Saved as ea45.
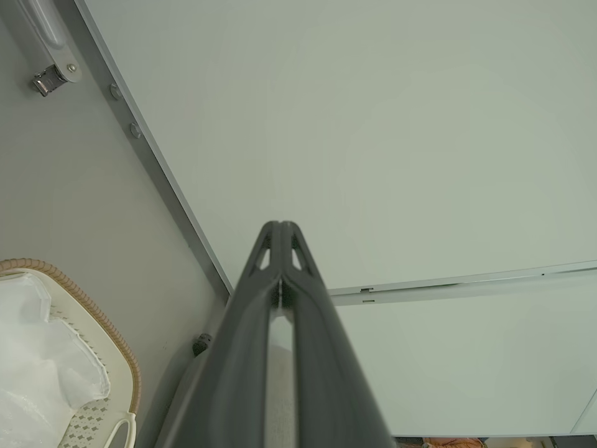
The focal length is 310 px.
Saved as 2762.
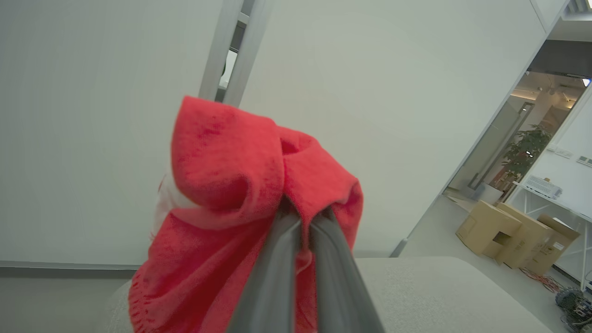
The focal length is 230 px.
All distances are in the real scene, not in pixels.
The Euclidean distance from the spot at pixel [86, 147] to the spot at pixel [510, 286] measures 272.2 cm.
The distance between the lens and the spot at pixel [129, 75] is 43.1 cm.
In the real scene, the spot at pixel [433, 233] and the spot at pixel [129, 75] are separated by 242.6 cm, point to point.
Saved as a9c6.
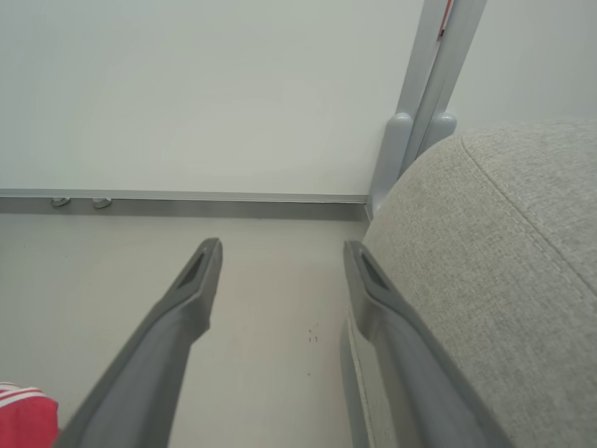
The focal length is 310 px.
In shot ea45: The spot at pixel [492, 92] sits 55.9 cm from the camera.
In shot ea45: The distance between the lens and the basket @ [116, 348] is 42.1 cm.
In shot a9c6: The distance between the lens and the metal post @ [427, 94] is 47.5 cm.
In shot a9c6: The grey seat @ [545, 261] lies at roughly 14.6 cm from the camera.
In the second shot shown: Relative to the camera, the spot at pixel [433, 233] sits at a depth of 206.9 cm.
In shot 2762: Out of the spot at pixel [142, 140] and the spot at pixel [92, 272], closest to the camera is the spot at pixel [142, 140].
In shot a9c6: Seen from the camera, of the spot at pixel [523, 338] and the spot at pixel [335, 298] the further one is the spot at pixel [335, 298].
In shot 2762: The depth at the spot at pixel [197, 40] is 44.8 cm.
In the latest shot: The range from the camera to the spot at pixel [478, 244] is 17.4 cm.
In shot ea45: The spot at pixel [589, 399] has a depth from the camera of 116.4 cm.
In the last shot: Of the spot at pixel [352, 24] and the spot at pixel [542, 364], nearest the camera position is the spot at pixel [542, 364].
